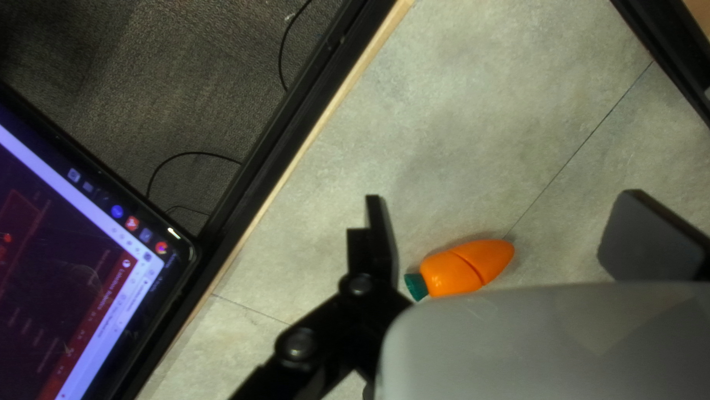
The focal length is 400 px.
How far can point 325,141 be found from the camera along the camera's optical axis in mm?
242

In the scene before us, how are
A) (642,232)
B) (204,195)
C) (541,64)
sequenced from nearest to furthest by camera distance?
1. (642,232)
2. (541,64)
3. (204,195)

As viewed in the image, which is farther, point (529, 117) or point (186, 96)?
point (186, 96)

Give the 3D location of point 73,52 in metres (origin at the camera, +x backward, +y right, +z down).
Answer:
(-0.880, -0.616, -0.333)

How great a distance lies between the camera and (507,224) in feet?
0.98

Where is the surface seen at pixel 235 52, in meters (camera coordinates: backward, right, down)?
(-0.946, -0.278, -0.355)

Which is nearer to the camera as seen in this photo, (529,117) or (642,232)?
(642,232)

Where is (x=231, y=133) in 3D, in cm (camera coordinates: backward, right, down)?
(-102.6, -31.1, -17.8)

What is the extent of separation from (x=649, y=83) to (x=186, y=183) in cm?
101.5

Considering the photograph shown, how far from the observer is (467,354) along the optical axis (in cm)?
7.0

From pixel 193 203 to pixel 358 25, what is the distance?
976 millimetres

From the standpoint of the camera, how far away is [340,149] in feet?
0.81

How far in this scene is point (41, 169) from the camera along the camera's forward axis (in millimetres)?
238

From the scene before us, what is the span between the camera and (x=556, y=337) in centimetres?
7.2

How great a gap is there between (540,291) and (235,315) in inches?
9.39

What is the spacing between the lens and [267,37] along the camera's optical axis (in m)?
0.95

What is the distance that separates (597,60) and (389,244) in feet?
0.75

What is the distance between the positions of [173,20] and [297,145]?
83.7cm

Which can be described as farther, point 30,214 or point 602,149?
point 602,149

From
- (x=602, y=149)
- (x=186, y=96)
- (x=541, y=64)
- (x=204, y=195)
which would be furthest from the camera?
(x=204, y=195)

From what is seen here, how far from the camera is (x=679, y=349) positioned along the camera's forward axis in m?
0.07

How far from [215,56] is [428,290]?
2.834 feet

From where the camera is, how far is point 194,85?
959 mm
